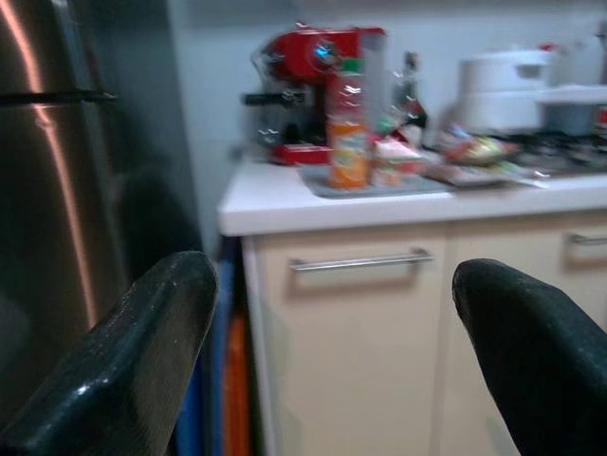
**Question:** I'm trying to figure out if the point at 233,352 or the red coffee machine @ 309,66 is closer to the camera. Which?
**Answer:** the point at 233,352

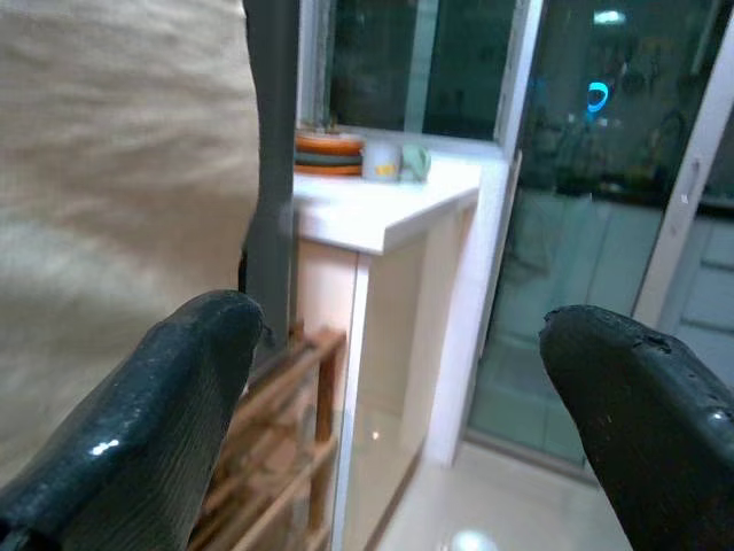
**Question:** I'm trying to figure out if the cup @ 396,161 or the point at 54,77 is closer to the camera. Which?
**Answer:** the point at 54,77

